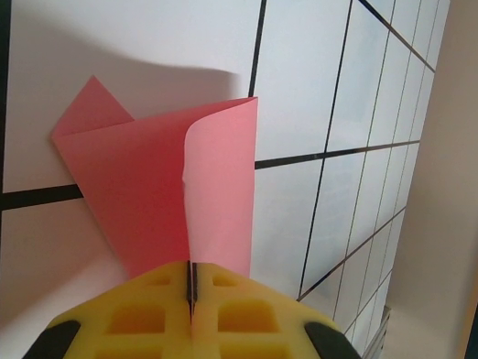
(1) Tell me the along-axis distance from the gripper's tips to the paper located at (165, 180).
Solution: 1 inch.
